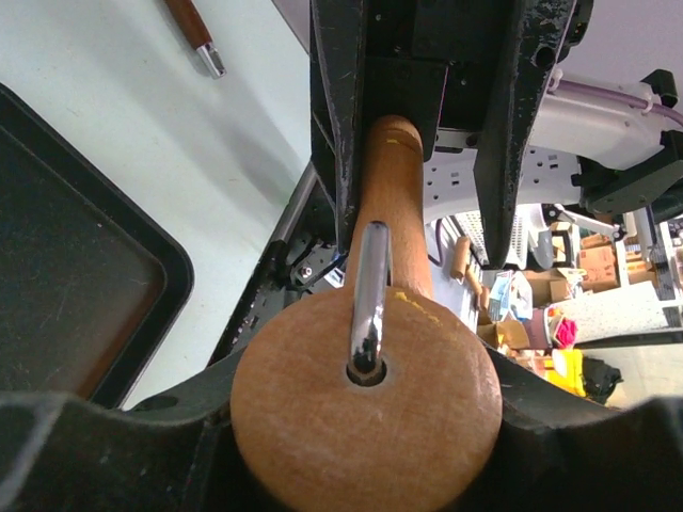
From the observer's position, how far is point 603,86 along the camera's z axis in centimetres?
36.1

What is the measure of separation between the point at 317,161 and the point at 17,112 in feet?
0.895

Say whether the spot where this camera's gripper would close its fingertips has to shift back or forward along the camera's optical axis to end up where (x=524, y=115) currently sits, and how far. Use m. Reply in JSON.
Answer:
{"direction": "forward", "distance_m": 0.021}

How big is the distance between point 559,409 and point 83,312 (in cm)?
39.5

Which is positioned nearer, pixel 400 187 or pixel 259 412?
pixel 259 412

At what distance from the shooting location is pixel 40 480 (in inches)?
1.88

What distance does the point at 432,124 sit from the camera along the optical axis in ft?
0.709

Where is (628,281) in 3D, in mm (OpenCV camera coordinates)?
(2553, 223, 3885)

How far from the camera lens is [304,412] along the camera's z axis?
0.064m

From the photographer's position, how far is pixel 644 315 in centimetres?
371.6

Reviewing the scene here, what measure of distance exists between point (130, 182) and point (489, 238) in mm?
368

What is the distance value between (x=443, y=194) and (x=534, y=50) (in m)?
0.337

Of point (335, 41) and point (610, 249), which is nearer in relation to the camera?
point (335, 41)

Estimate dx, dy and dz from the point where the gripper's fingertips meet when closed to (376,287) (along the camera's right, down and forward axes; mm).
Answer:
(-3, -13, -73)

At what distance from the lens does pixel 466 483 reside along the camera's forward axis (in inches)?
2.34

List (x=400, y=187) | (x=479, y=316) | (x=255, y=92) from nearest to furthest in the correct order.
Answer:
(x=400, y=187)
(x=255, y=92)
(x=479, y=316)

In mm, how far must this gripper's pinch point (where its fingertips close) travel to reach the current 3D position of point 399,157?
67

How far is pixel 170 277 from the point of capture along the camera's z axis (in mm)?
449

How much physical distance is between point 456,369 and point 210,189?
483 mm

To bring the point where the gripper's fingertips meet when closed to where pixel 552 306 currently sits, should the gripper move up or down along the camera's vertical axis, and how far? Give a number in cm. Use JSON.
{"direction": "down", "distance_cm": 42.0}

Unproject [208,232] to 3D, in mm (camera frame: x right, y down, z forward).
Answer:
(-141, -26, 501)

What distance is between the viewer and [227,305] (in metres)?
0.506

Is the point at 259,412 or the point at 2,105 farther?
the point at 2,105

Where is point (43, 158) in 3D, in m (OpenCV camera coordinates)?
(-0.237, -0.078, 0.382)

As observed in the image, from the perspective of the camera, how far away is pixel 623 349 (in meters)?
3.965

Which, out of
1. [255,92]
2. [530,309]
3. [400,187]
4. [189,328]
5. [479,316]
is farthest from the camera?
[530,309]

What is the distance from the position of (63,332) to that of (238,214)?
222mm
